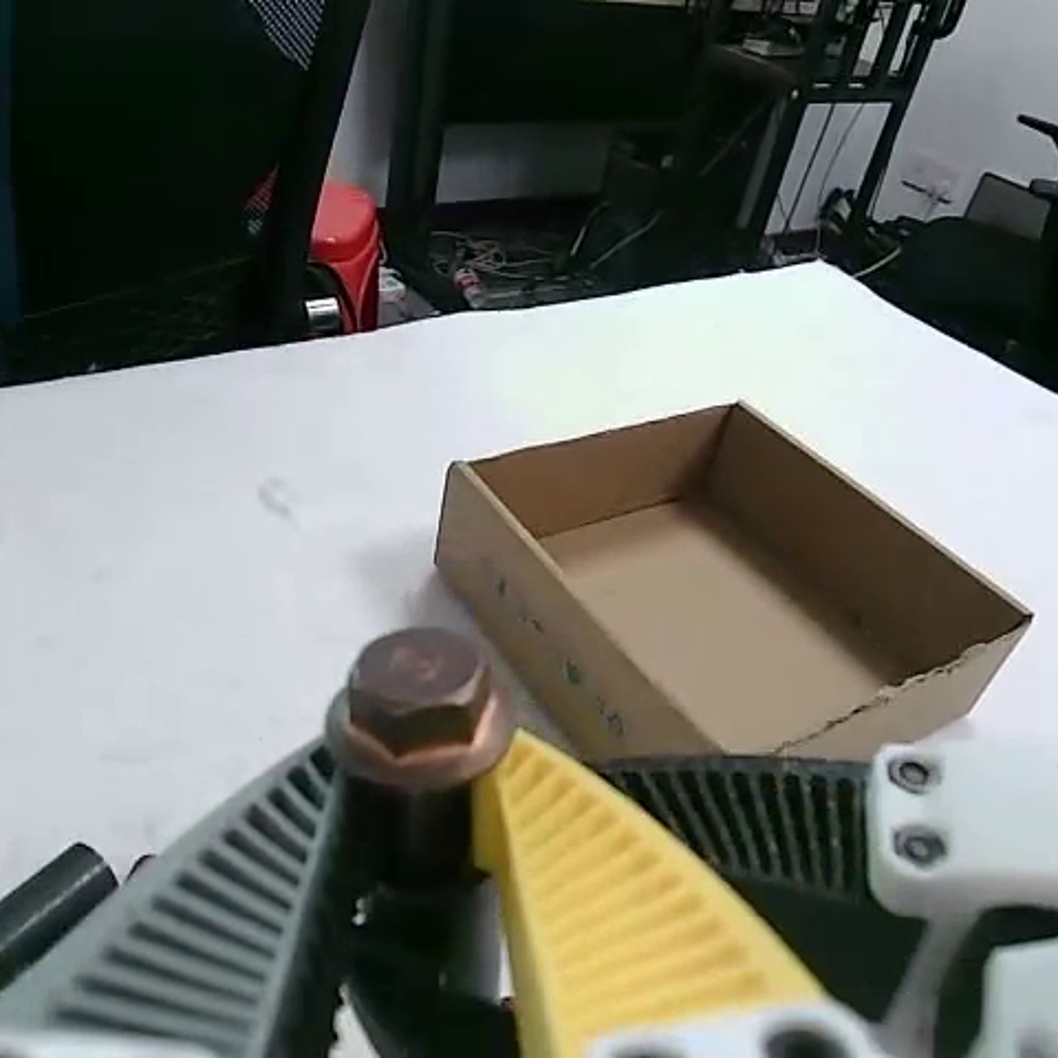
How much is the distance from the copper bolt located at <422, 721> to the cardboard box located at <691, 589>? Roughly is fine. Reply in plain English.
Answer:
My estimate is 43 centimeters.
Looking at the picture, what's the actual width of the copper bolt located at <422, 721>? Roughly is fine. Reply in plain English.
Answer:
I'd put it at 2 centimeters.
Hey, which is nearer the camera, the copper bolt located at <422, 721> or the cardboard box? Reply in plain English.
Answer:
That would be the copper bolt.
